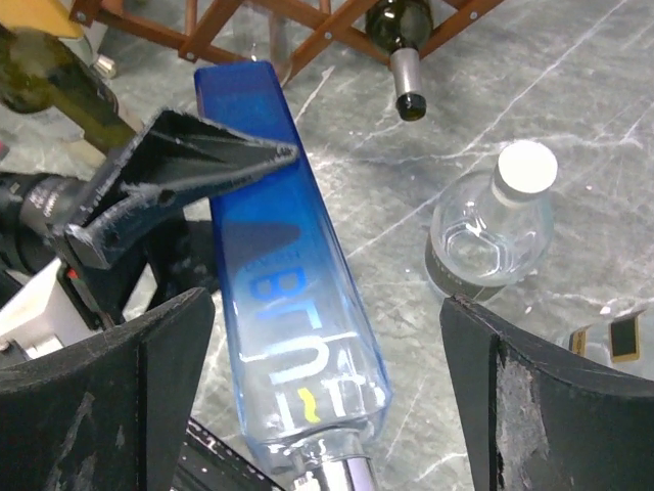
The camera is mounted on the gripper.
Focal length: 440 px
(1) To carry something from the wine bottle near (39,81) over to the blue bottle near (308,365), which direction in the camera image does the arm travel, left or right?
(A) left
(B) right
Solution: B
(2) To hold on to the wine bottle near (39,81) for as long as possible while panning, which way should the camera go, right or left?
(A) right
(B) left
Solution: B
